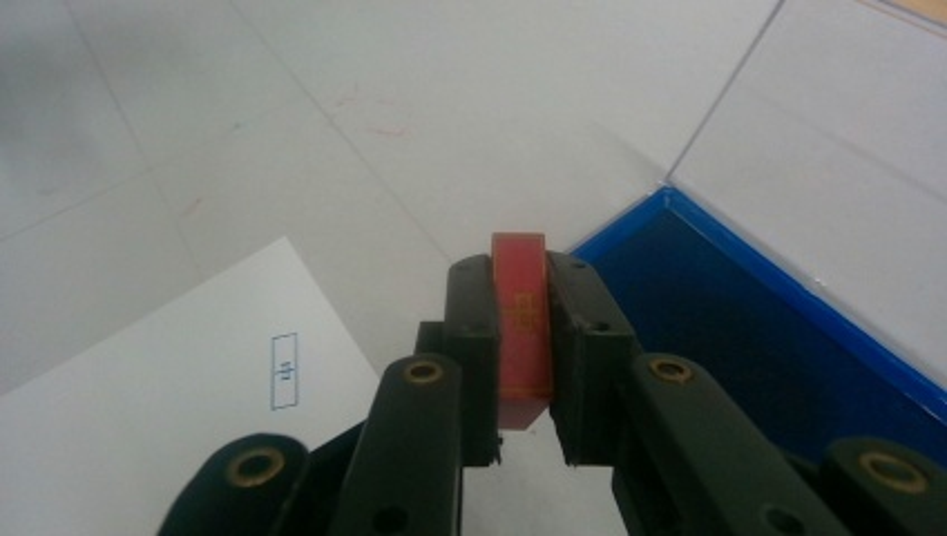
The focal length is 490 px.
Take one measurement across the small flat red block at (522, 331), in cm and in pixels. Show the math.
True span ≈ 4.1 cm
Edge pixels: (518, 232), (526, 426)
Apparent span = √((526 - 518)² + (426 - 232)²) = 194 px
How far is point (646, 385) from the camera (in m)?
0.07
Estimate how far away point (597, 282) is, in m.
0.09
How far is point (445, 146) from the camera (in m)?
0.25
